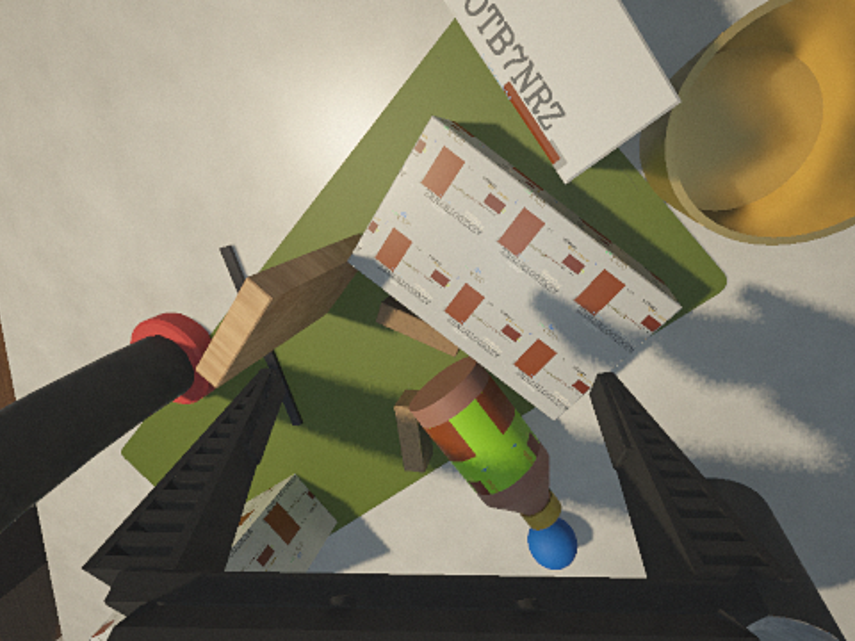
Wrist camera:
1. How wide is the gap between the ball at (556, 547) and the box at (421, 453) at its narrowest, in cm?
9.9 centimetres
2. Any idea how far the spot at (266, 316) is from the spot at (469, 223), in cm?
12.0 centimetres
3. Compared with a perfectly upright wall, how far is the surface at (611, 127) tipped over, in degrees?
90 degrees
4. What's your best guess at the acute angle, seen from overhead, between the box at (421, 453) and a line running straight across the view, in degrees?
83 degrees
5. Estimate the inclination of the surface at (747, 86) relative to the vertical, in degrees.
90 degrees
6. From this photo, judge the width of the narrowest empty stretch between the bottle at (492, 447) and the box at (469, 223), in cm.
1.3 centimetres
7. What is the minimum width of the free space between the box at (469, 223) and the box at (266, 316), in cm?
0.4 centimetres
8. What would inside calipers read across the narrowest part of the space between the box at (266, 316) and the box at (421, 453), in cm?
9.1 centimetres
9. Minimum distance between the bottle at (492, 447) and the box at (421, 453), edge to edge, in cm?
0.5 centimetres
